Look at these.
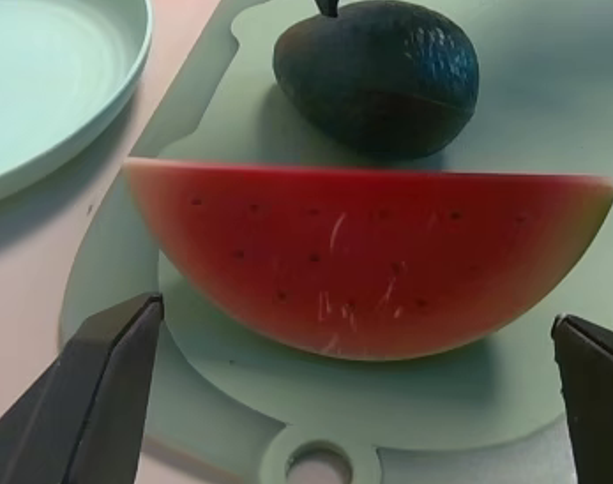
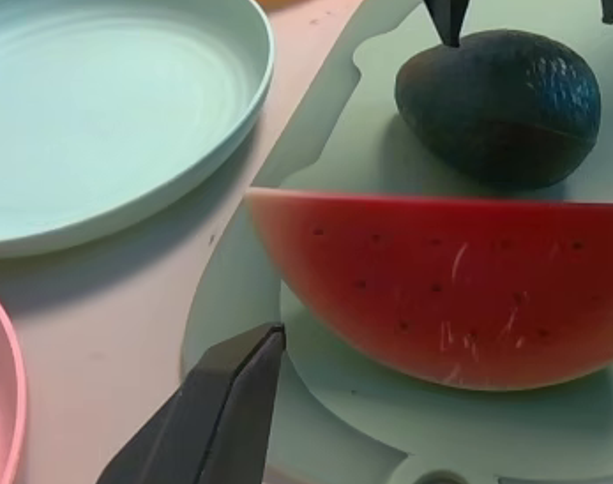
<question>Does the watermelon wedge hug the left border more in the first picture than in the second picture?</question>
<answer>Yes.</answer>
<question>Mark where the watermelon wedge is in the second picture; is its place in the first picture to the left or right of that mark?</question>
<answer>Left.</answer>
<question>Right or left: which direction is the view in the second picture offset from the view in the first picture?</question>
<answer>Left.</answer>
